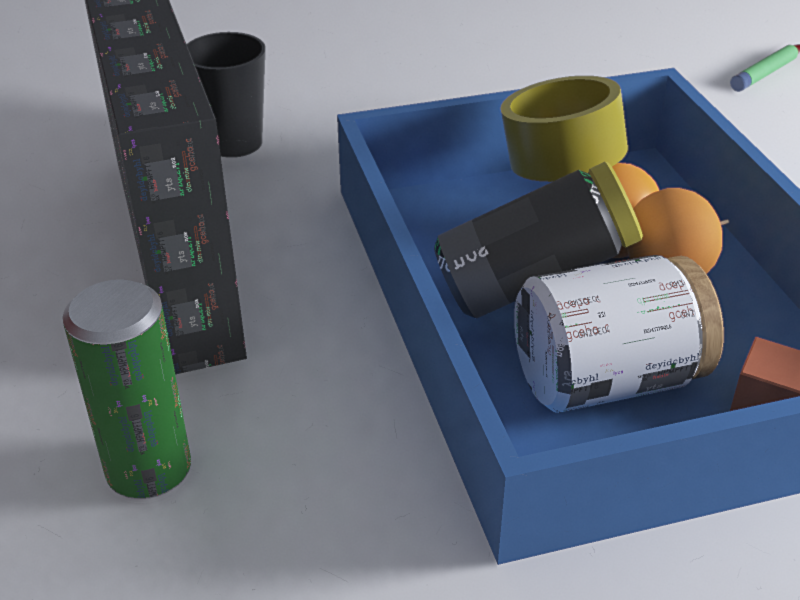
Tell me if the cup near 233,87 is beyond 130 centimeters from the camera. Nope
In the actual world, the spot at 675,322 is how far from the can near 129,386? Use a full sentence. Measured point to point, the spot at 675,322 and the can near 129,386 are 32.7 centimeters apart.
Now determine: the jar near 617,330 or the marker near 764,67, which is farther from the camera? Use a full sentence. Measured from the camera, the farther of the jar near 617,330 and the marker near 764,67 is the marker.
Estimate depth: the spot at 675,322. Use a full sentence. Along the camera's viewing axis, the spot at 675,322 is 64.7 centimeters out.
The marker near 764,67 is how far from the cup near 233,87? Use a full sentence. The distance separating the cup near 233,87 and the marker near 764,67 is roughly 52.7 centimeters.
